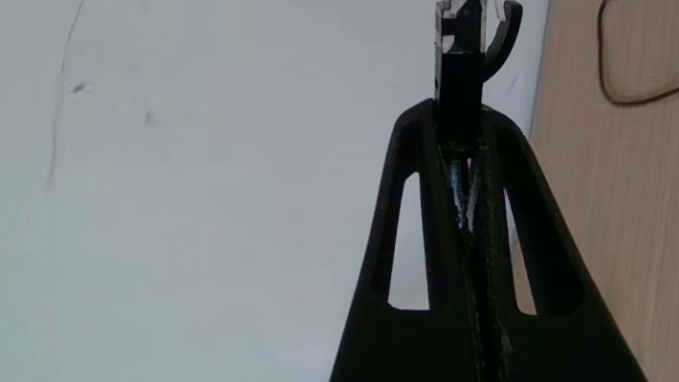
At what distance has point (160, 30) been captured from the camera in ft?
1.43

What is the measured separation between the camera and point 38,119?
407 millimetres

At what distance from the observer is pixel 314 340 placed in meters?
0.49

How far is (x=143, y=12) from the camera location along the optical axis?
430 millimetres

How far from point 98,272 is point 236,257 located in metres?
0.09

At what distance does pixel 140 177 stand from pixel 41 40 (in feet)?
0.34

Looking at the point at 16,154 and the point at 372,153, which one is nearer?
the point at 16,154

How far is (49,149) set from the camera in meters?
0.41

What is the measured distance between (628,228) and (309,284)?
0.813ft

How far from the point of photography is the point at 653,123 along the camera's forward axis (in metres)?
0.45

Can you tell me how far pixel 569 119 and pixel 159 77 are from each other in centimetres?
34.0

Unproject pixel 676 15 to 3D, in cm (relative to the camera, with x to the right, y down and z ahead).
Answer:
(26.0, -13.5, 45.1)

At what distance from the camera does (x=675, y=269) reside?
1.372ft

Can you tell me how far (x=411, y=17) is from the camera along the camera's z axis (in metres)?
0.52

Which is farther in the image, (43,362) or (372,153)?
(372,153)

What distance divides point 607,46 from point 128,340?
0.43 meters

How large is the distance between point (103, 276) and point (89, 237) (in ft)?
0.09

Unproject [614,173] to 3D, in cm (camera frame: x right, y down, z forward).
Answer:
(21.8, -1.3, 47.9)

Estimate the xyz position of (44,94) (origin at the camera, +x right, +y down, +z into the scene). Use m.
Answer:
(-0.185, -0.062, 0.408)

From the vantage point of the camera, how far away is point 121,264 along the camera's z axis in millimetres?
432
